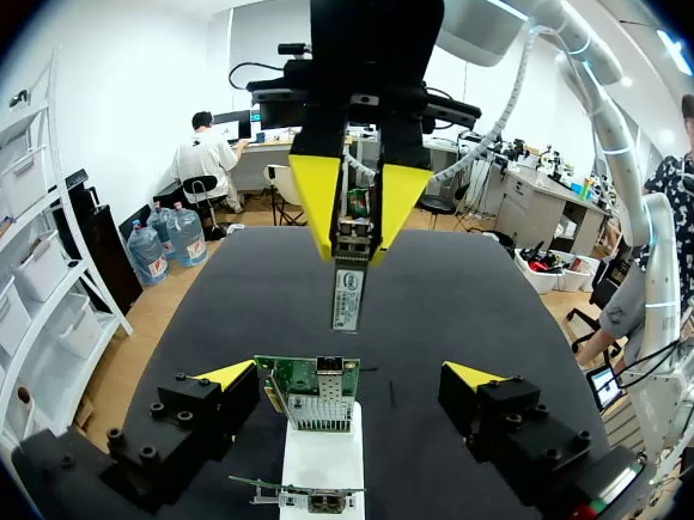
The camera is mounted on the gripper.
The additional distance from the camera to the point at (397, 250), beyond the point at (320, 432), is 0.32 meters.
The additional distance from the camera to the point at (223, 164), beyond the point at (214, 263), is 1.35 meters.
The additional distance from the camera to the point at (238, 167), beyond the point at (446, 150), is 0.46 meters.
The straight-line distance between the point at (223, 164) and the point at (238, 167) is 0.85 meters.
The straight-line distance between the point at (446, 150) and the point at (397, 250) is 2.10 meters.
